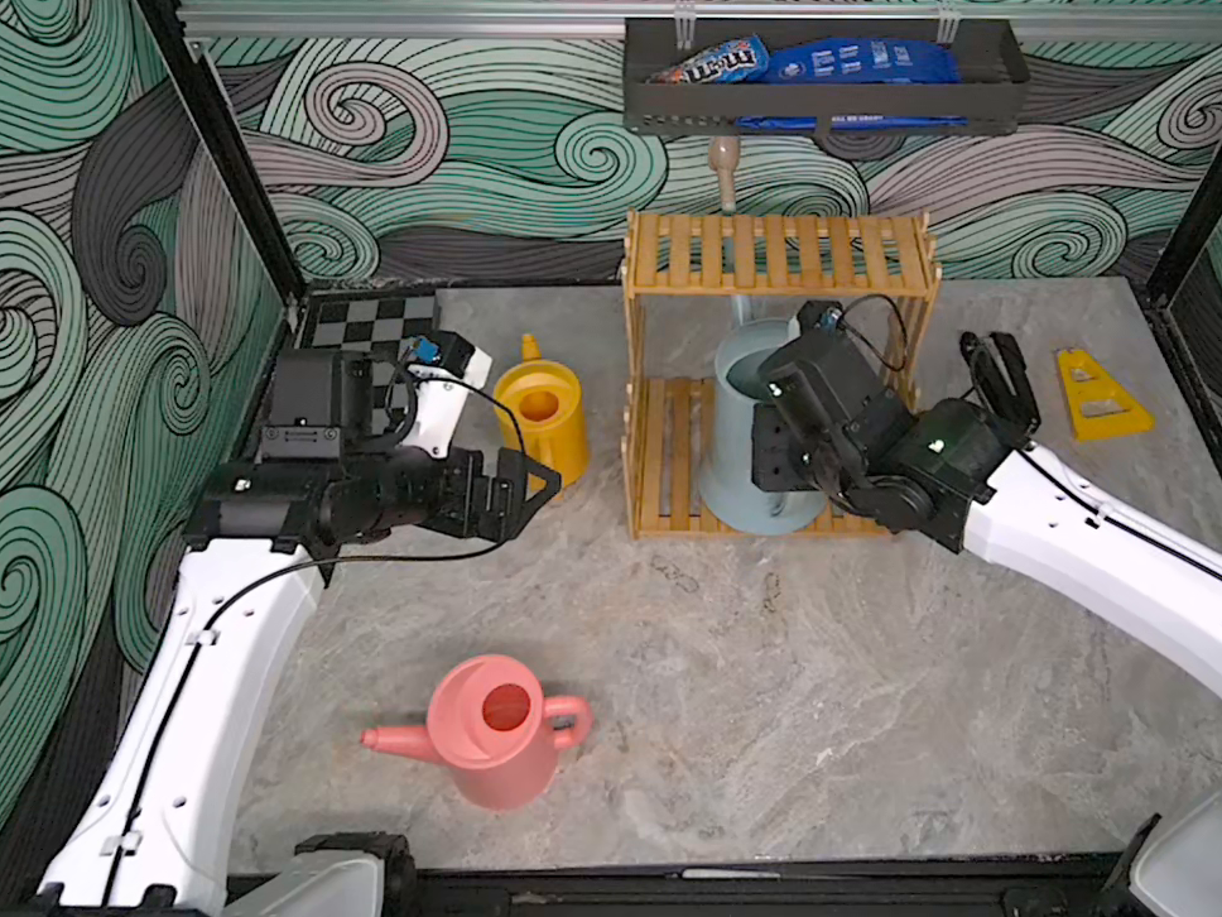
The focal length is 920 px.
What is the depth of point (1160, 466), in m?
1.051
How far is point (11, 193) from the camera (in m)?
0.766
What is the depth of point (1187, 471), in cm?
104.9
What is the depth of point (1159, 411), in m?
1.091
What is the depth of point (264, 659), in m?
0.475
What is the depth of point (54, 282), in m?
0.816
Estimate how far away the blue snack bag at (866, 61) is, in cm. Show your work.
Edges: (770, 61), (961, 61)
Actual size ≈ 19.9 cm
Size in the image = 961 − 770 = 191 px
Distance from the camera = focal length × actual size / size in the image = 920 × 19.9 / 191 = 95.9 cm
